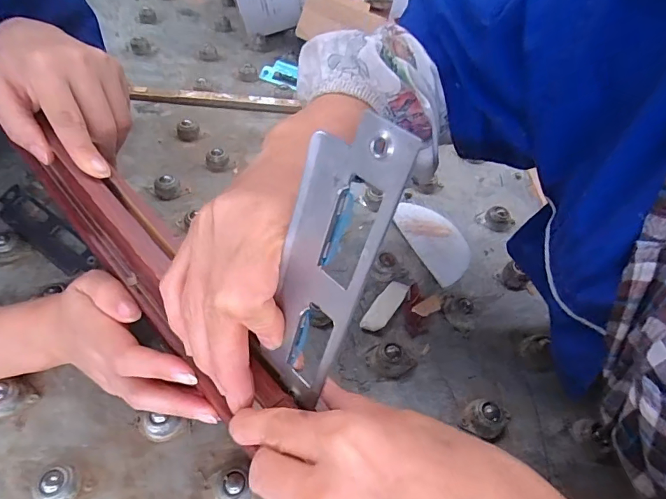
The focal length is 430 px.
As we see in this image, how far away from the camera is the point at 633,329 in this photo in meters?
0.22

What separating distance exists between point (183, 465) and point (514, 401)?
269 millimetres

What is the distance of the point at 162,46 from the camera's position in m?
0.67

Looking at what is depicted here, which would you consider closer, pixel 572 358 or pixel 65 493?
pixel 572 358

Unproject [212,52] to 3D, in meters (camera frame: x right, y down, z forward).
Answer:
(-0.187, -0.307, 0.666)

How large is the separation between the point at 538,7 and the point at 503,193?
11.62 inches

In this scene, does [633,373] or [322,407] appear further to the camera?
[633,373]

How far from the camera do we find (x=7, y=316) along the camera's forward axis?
1.014 feet

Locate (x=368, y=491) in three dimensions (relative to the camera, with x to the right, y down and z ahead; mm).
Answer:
(11, 76, 135)

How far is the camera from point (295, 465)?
0.16 m

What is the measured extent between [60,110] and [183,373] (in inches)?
7.18

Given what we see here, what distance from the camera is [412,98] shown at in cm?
26.5

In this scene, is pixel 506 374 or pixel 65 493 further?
pixel 506 374

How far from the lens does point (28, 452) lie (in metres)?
0.30

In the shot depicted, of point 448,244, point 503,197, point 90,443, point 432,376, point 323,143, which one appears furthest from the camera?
point 503,197

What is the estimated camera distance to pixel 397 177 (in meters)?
0.13

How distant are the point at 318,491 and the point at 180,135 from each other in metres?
0.49

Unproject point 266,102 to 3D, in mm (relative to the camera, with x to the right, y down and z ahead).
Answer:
(-92, -203, 590)

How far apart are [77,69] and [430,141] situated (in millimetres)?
242

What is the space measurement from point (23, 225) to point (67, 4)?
0.23 meters

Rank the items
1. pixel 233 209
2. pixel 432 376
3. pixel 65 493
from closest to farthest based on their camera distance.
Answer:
pixel 233 209 → pixel 65 493 → pixel 432 376

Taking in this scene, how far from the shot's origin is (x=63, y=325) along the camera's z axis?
0.29 m

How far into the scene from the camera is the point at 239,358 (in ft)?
0.63
